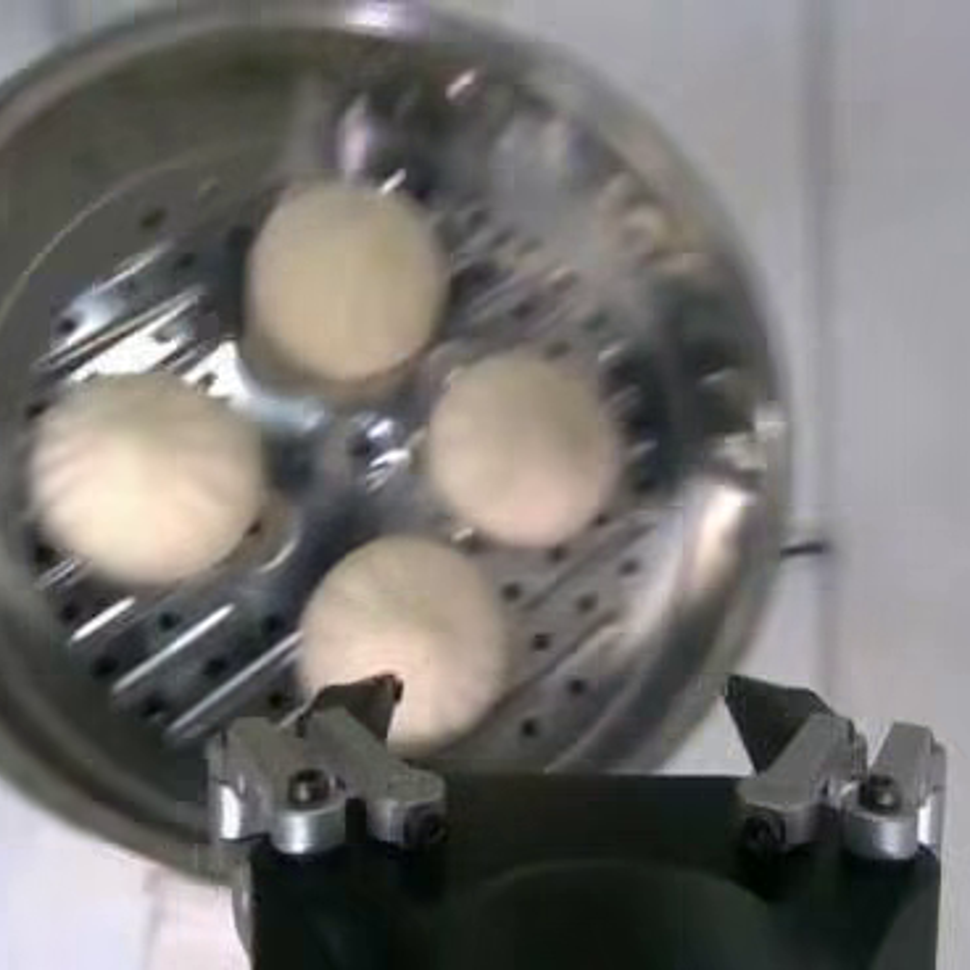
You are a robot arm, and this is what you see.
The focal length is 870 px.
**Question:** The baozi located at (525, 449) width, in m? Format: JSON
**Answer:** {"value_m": 0.077}

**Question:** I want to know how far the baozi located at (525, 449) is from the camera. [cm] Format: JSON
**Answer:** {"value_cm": 32.3}

